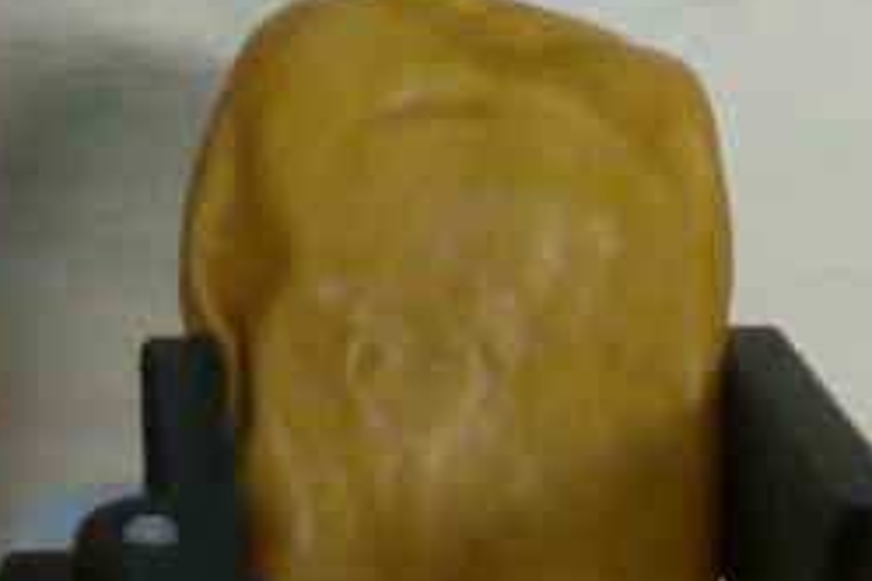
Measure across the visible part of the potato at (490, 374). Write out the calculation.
Real span ≈ 4.2 cm
Endpoints: (228, 362), (717, 385)
Apparent span = √((717 - 228)² + (385 - 362)²) = 490 px
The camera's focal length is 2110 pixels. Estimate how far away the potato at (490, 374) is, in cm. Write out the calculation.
Depth = focal length · real span / apparent span = 2110 · 4.2 / 490 = 18.1 cm
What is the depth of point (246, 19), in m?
0.29
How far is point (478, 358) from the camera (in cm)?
17.8
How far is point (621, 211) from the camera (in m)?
0.18
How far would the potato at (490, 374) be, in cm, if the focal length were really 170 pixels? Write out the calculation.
Depth = focal length · real span / apparent span = 170 · 4.2 / 490 = 1.5 cm
